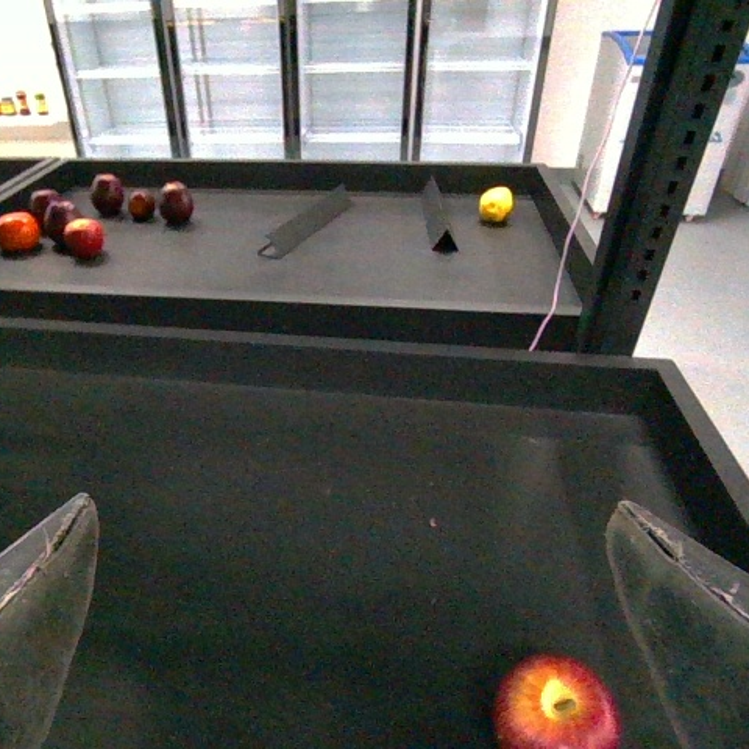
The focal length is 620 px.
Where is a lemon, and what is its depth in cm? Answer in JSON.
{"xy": [498, 202], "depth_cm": 133.8}
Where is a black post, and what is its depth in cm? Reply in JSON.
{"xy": [645, 173], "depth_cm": 68.1}
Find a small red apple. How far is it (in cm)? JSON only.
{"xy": [554, 706], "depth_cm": 41.1}
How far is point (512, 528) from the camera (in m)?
0.636
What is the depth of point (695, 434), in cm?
64.6
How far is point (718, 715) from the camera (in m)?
0.077
